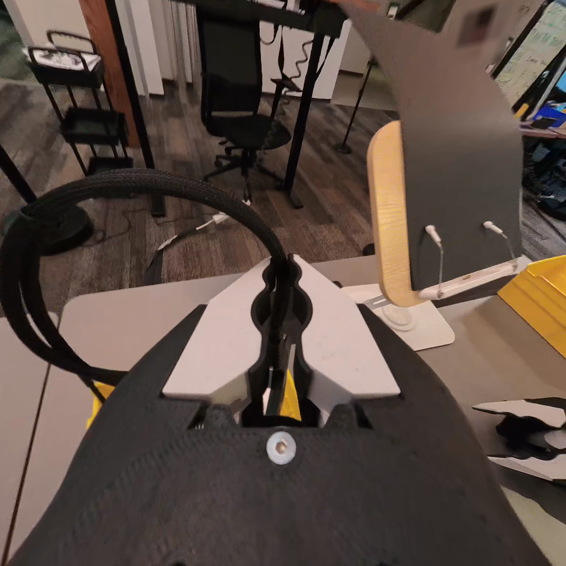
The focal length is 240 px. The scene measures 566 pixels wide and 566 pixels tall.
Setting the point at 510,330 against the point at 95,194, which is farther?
the point at 510,330

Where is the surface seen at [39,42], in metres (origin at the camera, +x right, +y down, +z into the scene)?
(-2.415, -2.380, 2.354)

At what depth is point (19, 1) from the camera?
214.5cm

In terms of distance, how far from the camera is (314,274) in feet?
0.372

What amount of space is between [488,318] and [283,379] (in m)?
0.626

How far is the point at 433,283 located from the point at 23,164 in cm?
260.2

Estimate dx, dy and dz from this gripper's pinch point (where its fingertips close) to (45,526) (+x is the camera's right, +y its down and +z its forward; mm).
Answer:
(-43, 59, -109)

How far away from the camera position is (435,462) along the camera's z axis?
5.0cm

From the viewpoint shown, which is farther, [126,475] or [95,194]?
[95,194]

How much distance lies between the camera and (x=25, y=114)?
6.949 feet

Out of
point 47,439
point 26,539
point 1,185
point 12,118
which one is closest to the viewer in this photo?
point 26,539

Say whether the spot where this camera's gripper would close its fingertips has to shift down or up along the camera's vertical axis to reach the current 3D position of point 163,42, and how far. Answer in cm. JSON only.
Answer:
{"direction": "up", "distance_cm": 290.6}

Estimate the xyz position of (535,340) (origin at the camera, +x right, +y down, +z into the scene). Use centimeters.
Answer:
(57.6, 13.0, 54.1)

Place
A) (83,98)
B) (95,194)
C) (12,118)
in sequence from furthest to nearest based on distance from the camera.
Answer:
(83,98)
(12,118)
(95,194)

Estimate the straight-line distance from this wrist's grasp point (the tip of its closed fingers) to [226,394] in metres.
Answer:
0.100

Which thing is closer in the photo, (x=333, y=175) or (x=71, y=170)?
(x=71, y=170)

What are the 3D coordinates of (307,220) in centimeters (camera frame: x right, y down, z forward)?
(19.1, -50.0, 188.6)

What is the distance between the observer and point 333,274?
56.4 cm

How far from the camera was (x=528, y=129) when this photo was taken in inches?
80.82

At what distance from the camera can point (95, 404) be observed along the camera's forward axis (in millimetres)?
251

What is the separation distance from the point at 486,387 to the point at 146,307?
64.5 centimetres

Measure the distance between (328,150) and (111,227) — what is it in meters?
2.485

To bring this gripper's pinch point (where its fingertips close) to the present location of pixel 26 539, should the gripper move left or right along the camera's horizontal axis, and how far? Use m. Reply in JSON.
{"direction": "left", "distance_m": 0.045}

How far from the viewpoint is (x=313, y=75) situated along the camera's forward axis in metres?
1.490

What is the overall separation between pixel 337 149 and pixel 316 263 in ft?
9.544

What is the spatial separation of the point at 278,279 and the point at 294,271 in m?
0.014

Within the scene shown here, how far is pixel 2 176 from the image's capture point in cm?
157.7
